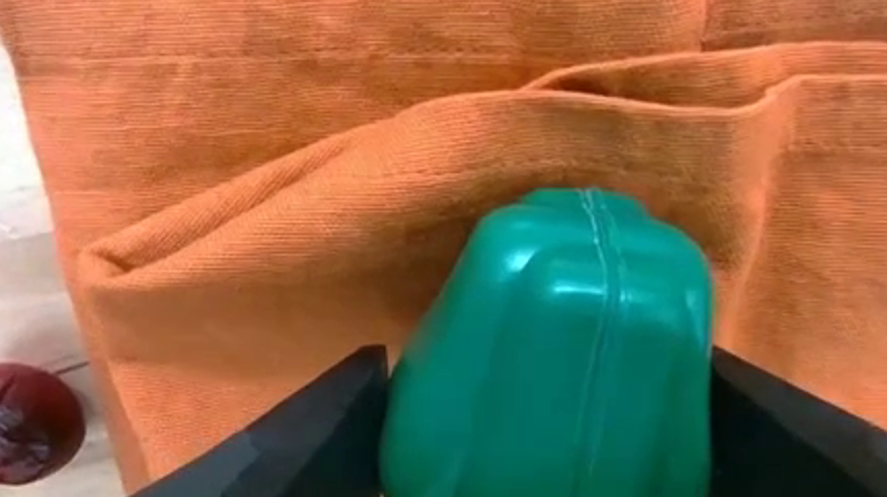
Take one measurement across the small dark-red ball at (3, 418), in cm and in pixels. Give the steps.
Real size: about 2.1 cm
Opposite edges: (3, 363), (3, 483)
Size in pixels = 483 - 363 = 120 px
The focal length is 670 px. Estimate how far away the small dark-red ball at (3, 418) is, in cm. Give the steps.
Distance from the camera = focal length * real size / size in pixels = 670 * 2.1 / 120 = 11.7 cm
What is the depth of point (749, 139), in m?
0.09
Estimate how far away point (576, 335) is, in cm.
7.9
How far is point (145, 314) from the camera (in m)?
0.10
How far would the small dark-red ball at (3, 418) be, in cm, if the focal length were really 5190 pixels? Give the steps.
Distance from the camera = focal length * real size / size in pixels = 5190 * 2.1 / 120 = 90.8 cm
